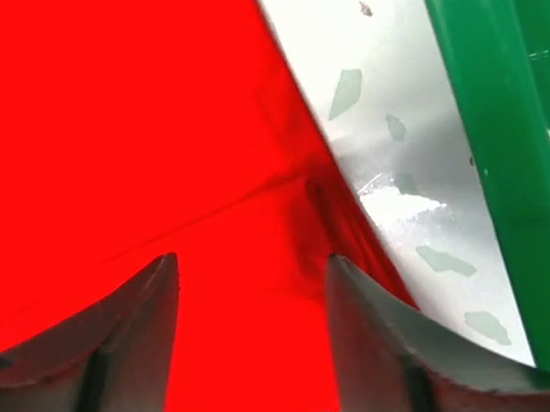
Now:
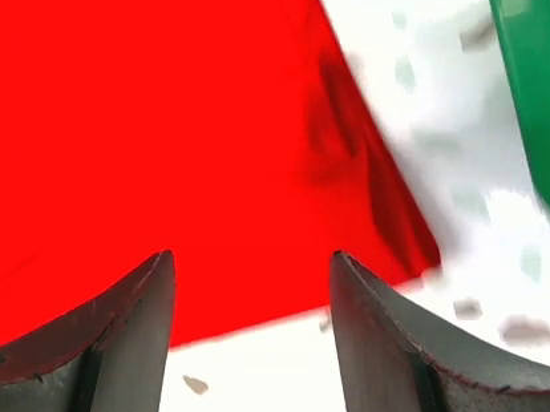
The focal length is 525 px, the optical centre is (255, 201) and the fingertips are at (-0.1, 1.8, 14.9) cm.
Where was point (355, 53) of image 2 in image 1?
[347, 155]
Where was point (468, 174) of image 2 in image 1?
[477, 298]
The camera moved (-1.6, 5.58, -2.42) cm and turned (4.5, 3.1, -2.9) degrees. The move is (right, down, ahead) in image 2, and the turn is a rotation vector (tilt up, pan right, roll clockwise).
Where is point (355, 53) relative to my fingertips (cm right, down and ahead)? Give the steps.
In image 1: (347, 155)
Lens distortion: small
Without the rotation = (347, 155) rotated by (-4.5, -3.1, 2.9) degrees = (319, 200)
Shift in y = 200 - 53 = 147 px
Pixels from centre = 200 - 201 = -1 px
Depth = (focal length · move down - pixels from centre · move ahead) / shift = (525 · 5.58 - (-1) · (-2.42)) / 147 = (2929.5 - 2.42) / 147 = 2927.08 / 147 = 19.9 cm
Right of the camera = (x - centre x) · depth / focal length = (355 - 255) · 19.9 / 525 = 3.8 cm
Down from the camera = (y - centre y) · depth / focal length = (53 - 201) · 19.9 / 525 = -5.6 cm
From the fingertips = (right, down, depth) - fingertips = (3.8, -5.6, 19.9) - (-0.1, 1.8, 14.9) = (3.9, -7.4, 5.0) cm
Would closing now pinch that exact spot? no
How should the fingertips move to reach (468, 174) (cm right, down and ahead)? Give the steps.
In image 1: (477, 298)
Lens distortion: small
Without the rotation = (477, 298) rotated by (-4.5, -3.1, 2.9) degrees = (442, 349)
Shift in y = 349 - 174 = 175 px
Pixels from centre = 349 - 201 = 148 px
Depth = (focal length · move down - pixels from centre · move ahead) / shift = (525 · 5.58 - 148 · (-2.42)) / 175 = (2929.5 - (-358.16)) / 175 = 3287.66 / 175 = 18.8 cm
Right of the camera = (x - centre x) · depth / focal length = (468 - 255) · 18.8 / 525 = 7.6 cm
Down from the camera = (y - centre y) · depth / focal length = (174 - 201) · 18.8 / 525 = -1.0 cm
From the fingertips = (right, down, depth) - fingertips = (7.6, -1.0, 18.8) - (-0.1, 1.8, 14.9) = (7.7, -2.8, 3.9) cm
Would closing now pinch that exact spot? no
